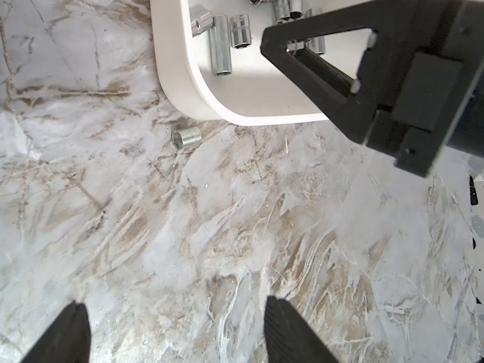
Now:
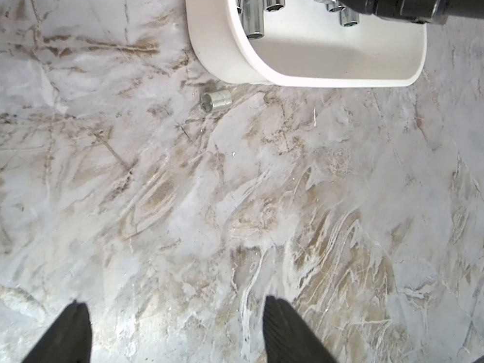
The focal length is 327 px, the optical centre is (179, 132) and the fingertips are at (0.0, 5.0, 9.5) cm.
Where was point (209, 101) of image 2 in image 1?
[179, 138]
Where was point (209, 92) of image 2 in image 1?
[179, 129]
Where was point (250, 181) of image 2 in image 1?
[224, 211]
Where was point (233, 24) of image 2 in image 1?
[194, 78]
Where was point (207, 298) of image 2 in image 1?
[183, 328]
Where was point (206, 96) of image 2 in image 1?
[176, 134]
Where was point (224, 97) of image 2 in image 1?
[193, 133]
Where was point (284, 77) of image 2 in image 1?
[249, 118]
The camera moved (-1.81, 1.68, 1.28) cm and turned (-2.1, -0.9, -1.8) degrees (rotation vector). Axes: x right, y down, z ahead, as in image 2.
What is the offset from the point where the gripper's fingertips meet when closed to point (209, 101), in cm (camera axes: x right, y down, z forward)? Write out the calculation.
Match in image 1: (179, 138)
Lens distortion: small
Corrected for the turn = (179, 138) rotated by (2.1, 0.9, 1.8) degrees = (184, 126)
Disparity in x = 184 - 209 = -25 px
Pixels from centre = 184 - 179 = 5 px
Depth = (focal length * move right - pixels from centre * move ahead) / disparity = (327 * (-1.81) - 5 * 1.28) / (-25) = (-591.87 - 6.4) / (-25) = -598.27 / (-25) = 23.9 cm
Right of the camera: about 2.2 cm
Down from the camera: about -2.1 cm
Offset = (right, down, depth) - fingertips = (2.2, -2.1, 23.9) - (0.0, 5.0, 9.5) = (2.2, -7.1, 14.4) cm
Would closing now pinch that exact spot? no
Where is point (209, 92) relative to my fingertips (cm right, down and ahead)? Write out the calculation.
Match in image 1: (179, 129)
Lens distortion: small
Corrected for the turn = (179, 129) rotated by (2.1, 0.9, 1.8) degrees = (184, 117)
Disparity in x = 184 - 209 = -25 px
Pixels from centre = 184 - 179 = 5 px
Depth = (focal length * move right - pixels from centre * move ahead) / disparity = (327 * (-1.81) - 5 * 1.28) / (-25) = (-591.87 - 6.4) / (-25) = -598.27 / (-25) = 23.9 cm
Right of the camera: about 2.2 cm
Down from the camera: about -2.7 cm
Offset = (right, down, depth) - fingertips = (2.2, -2.7, 23.9) - (0.0, 5.0, 9.5) = (2.2, -7.7, 14.4) cm
Would closing now pinch that exact spot? no
